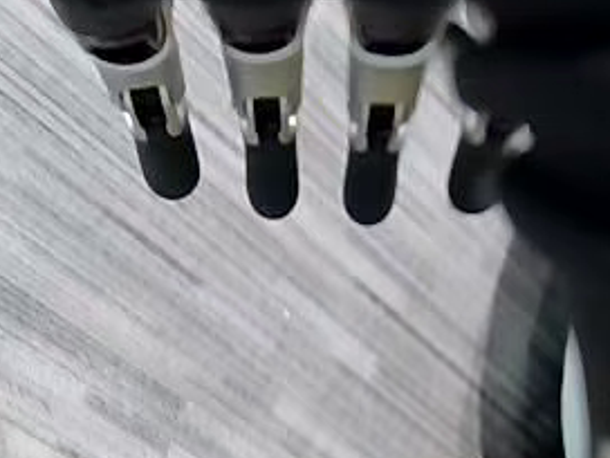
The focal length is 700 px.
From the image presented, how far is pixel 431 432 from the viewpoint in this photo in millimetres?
876

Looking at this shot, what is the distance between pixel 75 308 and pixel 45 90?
210mm

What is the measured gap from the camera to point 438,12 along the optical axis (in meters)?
0.111

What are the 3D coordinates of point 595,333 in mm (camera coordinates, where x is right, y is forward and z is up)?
(25, 57, -9)

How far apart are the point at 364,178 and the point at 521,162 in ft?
0.373

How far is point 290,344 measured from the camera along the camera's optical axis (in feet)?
2.608

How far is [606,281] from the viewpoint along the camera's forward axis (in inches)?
2.19

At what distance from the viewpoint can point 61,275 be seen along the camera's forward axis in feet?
2.235

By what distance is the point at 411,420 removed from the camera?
86.1cm

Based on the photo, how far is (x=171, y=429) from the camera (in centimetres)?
69.5

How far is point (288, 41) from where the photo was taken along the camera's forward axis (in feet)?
0.481

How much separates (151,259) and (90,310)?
0.266 ft

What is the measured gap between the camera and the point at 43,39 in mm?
737

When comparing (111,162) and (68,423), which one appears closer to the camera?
(68,423)

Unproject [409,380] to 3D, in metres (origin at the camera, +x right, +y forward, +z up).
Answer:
(0.135, 0.875, -0.194)

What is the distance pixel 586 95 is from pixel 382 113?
0.102 m

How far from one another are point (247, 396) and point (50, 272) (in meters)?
0.229

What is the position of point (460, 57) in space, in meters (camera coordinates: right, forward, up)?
(0.014, 0.066, 0.015)

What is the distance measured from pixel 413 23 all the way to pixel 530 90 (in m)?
0.064
